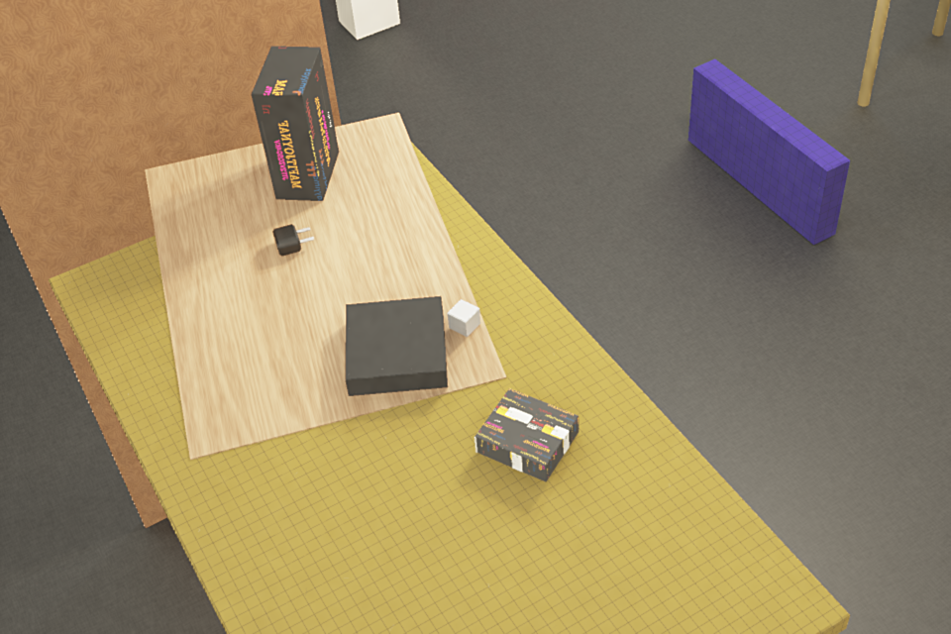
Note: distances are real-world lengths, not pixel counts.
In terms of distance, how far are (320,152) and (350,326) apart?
0.283 meters

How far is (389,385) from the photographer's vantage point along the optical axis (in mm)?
1357

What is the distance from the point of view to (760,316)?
259.1 cm

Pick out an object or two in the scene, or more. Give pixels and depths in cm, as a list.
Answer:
- charger (289, 239): 151.5 cm

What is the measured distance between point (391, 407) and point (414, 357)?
2.39 inches

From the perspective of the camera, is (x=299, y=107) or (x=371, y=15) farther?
(x=371, y=15)

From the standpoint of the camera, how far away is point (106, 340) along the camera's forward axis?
1.451 m

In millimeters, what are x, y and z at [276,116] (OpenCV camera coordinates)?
(-242, -244, 1503)

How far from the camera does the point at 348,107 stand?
10.444 ft

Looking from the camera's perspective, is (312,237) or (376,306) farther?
(312,237)

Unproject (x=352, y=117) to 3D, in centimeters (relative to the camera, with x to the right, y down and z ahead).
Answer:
(-31.5, -50.9, 315.3)

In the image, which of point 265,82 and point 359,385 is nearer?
point 359,385

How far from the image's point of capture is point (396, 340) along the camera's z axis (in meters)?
1.380

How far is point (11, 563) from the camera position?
2282 millimetres

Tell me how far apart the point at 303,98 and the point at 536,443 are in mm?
519

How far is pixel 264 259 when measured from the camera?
1528 millimetres

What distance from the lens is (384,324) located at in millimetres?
1398

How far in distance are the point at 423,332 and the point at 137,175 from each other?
26.10 inches
